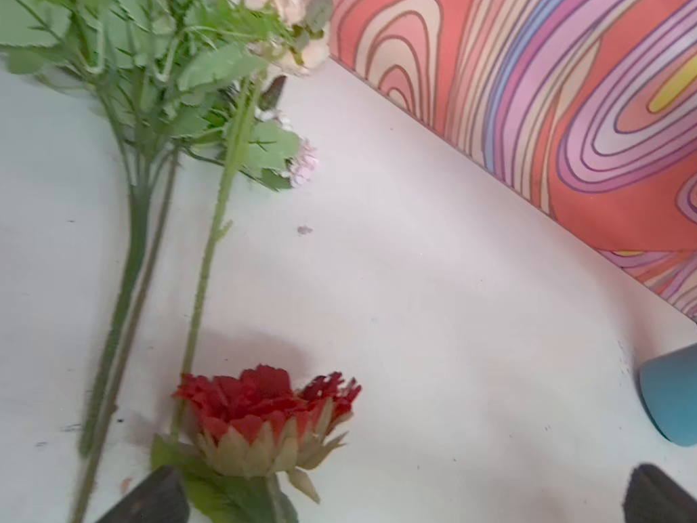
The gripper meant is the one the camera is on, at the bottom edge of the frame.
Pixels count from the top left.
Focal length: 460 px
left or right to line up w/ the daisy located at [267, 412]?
left
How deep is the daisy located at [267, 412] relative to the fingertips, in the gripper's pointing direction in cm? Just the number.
9.0
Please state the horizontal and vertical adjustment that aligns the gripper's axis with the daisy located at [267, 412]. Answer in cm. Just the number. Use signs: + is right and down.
-6.1, 7.2
